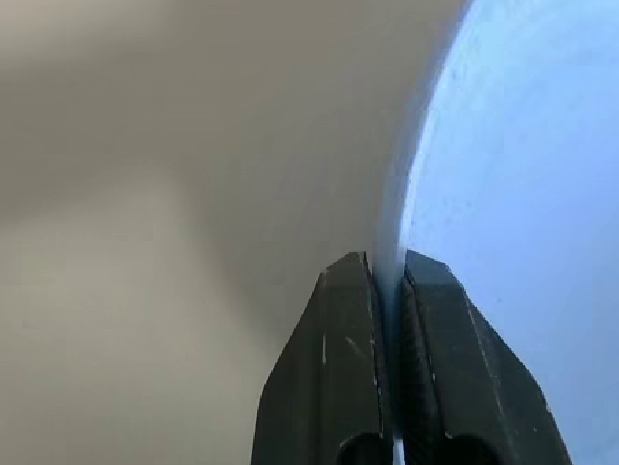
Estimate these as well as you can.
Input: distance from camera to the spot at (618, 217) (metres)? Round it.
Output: Maybe 0.15 metres.
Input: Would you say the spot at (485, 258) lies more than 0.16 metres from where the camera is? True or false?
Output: False.
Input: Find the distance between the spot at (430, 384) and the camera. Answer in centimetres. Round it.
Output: Its depth is about 7 centimetres.
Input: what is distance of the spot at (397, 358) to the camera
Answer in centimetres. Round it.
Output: Depth: 8 centimetres.
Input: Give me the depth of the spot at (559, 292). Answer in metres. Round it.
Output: About 0.14 metres.
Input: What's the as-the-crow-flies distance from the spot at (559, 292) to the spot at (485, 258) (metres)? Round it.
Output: The distance is about 0.03 metres.
